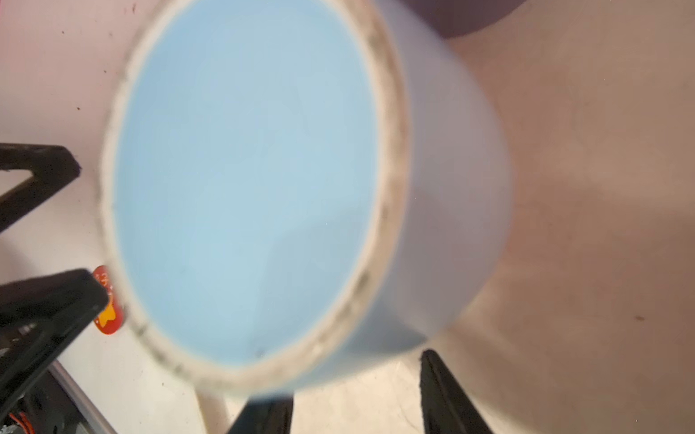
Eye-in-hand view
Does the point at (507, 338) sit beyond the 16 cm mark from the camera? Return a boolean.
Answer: False
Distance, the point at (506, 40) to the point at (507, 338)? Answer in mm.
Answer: Estimated: 109 mm.
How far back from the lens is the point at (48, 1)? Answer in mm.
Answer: Estimated at 302 mm.
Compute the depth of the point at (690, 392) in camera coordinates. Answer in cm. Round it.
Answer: 9 cm from the camera.
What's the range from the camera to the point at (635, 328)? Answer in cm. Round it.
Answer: Roughly 10 cm from the viewpoint.
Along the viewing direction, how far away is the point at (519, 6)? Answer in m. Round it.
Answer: 0.11 m, roughly.
